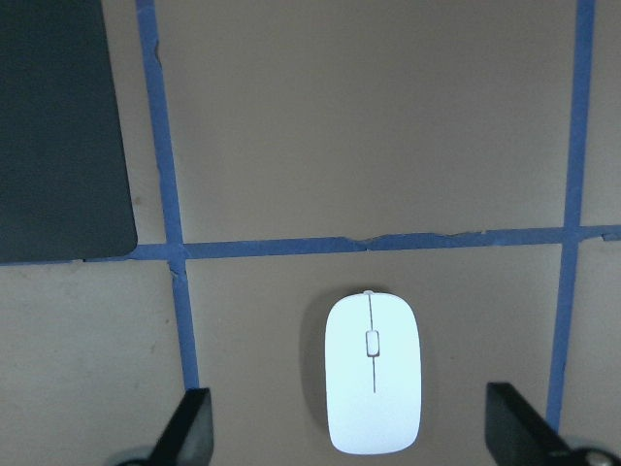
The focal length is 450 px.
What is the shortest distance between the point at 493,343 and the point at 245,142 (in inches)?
7.92

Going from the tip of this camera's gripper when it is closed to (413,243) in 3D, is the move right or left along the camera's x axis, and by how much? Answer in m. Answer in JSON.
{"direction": "right", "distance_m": 0.049}

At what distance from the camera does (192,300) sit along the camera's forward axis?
0.926ft

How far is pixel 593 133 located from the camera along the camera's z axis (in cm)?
25.8

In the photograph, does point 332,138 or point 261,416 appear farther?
point 261,416

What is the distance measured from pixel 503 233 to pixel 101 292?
0.25 meters

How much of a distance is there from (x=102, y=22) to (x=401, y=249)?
21.1 cm

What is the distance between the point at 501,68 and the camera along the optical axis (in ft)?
0.82

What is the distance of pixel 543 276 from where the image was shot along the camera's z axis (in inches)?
10.98

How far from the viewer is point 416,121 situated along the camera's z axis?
25.6 cm

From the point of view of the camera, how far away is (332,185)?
0.27 m

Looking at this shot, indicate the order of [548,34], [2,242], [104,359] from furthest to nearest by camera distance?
[104,359] > [2,242] > [548,34]

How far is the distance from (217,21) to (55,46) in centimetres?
9.0

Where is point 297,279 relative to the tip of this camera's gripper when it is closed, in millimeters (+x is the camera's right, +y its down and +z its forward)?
(-23, -29, 120)

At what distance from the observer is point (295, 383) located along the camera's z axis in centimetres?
29.8

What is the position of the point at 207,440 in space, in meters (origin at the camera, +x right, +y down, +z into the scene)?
(-0.034, 0.065, 0.138)

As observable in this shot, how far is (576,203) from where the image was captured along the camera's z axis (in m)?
0.27

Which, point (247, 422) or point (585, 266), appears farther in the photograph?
point (247, 422)

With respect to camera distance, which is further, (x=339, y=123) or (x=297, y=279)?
(x=297, y=279)

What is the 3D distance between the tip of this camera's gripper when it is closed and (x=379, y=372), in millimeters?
120

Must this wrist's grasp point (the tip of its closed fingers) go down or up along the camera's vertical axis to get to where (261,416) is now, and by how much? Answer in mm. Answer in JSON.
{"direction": "down", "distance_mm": 66}

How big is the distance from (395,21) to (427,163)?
3.13 inches

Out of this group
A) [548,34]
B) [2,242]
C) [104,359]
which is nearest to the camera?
[548,34]

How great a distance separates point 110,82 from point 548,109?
0.811ft

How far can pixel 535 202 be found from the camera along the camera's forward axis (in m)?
0.27

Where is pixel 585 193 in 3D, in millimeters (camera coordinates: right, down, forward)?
(160, -22, 267)

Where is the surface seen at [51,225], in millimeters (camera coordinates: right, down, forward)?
(-159, -3, 269)
